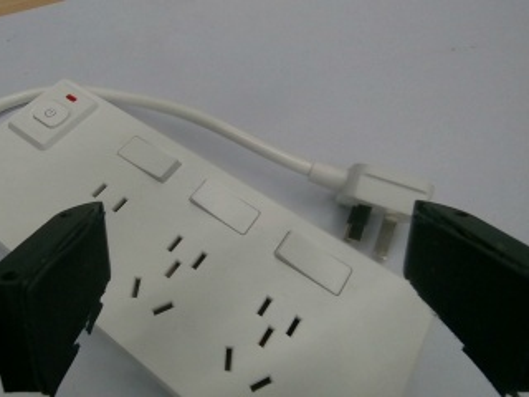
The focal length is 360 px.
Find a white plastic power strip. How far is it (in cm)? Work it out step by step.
Pixel: (253, 310)
Edges: (129, 349), (232, 177)
Size in pixels = √((232 - 129)² + (349 - 177)²) = 200 px
Actual size ≈ 8.3 cm
Distance from the camera = focal length · actual size / size in pixels = 360 · 8.3 / 200 = 14.9 cm
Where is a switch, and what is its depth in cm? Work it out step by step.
Pixel: (296, 252)
Edges: (283, 242), (345, 283)
Size in pixels = √((345 - 283)² + (283 - 242)²) = 74 px
Actual size ≈ 2.9 cm
Distance from the camera = focal length · actual size / size in pixels = 360 · 2.9 / 74 = 14.1 cm
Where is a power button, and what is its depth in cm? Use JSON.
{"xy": [52, 113], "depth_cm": 18.2}
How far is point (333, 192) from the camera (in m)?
0.19
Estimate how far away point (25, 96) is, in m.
0.22
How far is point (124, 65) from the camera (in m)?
0.24
